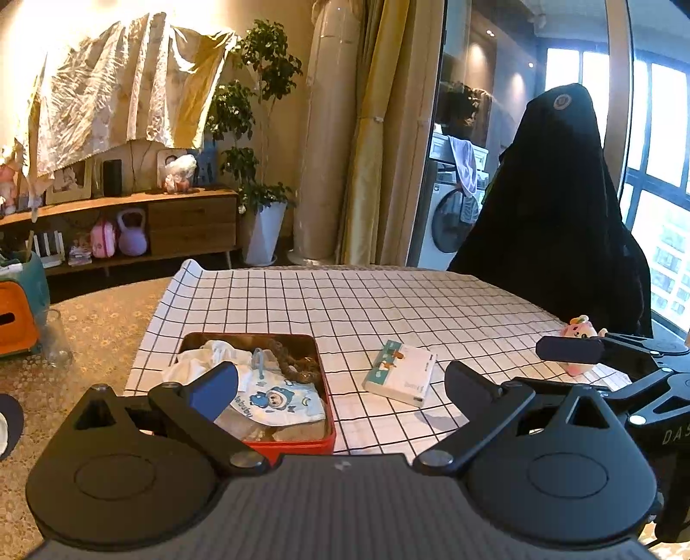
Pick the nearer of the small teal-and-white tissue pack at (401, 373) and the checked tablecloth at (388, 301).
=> the small teal-and-white tissue pack
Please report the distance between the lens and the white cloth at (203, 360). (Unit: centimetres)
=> about 35.4 centimetres
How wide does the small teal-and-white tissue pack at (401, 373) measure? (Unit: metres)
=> about 0.088 metres
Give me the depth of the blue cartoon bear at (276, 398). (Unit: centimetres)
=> about 32.6 centimetres
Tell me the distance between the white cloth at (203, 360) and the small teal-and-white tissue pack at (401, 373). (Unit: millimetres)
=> about 271 millimetres
